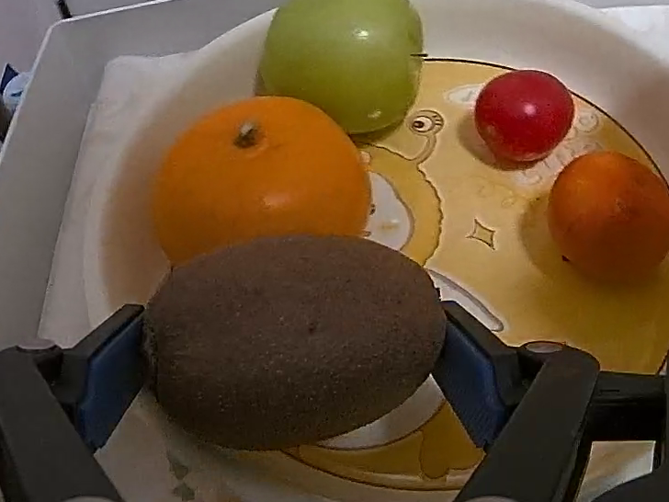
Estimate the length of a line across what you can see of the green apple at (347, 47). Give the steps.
Physical span ≈ 5.2 cm
Edges: (276, 12), (417, 82)
Span in pixels = √((417 − 276)² + (82 − 12)²) = 157 px
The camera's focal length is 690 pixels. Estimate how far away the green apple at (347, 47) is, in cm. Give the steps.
Distance from the camera = focal length × physical span / span in pixels = 690 × 5.2 / 157 = 22.9 cm
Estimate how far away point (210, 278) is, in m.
0.135
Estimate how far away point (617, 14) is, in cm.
27.2
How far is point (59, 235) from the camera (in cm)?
23.3
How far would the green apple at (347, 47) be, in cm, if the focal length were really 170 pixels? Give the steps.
Distance from the camera = focal length × physical span / span in pixels = 170 × 5.2 / 157 = 5.6 cm
